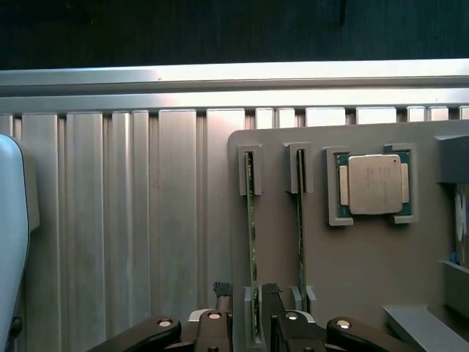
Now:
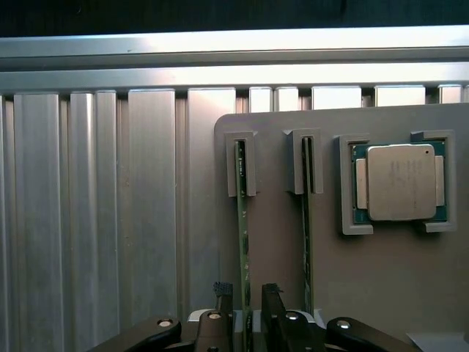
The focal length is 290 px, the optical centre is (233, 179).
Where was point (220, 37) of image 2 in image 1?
[232, 68]
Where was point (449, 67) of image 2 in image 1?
[415, 93]
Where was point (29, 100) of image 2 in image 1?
[79, 118]
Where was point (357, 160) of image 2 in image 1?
[341, 167]
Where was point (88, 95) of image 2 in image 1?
[126, 114]
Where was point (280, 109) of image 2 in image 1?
[280, 126]
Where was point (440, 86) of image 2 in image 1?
[407, 107]
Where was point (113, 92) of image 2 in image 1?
[147, 111]
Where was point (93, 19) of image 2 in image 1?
[104, 30]
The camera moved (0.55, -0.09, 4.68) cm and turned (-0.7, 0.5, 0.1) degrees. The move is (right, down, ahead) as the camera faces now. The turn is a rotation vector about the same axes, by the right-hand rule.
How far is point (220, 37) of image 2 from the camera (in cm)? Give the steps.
Same point in image 1: (232, 68)
Lens distortion: small
With the camera's turn undone = (232, 68) rotated by (0.7, -0.5, -0.1) degrees = (229, 64)
Shift in y = 64 - 37 = 27 px
Pixels from centre = 64 - 179 = -115 px
Depth = (focal length * move down - pixels from centre * move ahead) / shift = (290 * (-0.09) - (-115) * 4.68) / 27 = (-26.1 - (-538.2)) / 27 = 512.1 / 27 = 19.0 cm
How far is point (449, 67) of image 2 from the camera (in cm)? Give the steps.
Same point in image 1: (415, 93)
Lens distortion: small
With the camera's turn undone = (415, 93) rotated by (0.7, -0.5, -0.1) degrees = (412, 89)
Shift in x = 412 - 449 = -37 px
Pixels from centre = 412 - 233 = 179 px
Depth = (focal length * move right - pixels from centre * move ahead) / shift = (290 * 0.55 - 179 * 4.68) / (-37) = (159.5 - 837.72) / (-37) = -678.22 / (-37) = 18.3 cm
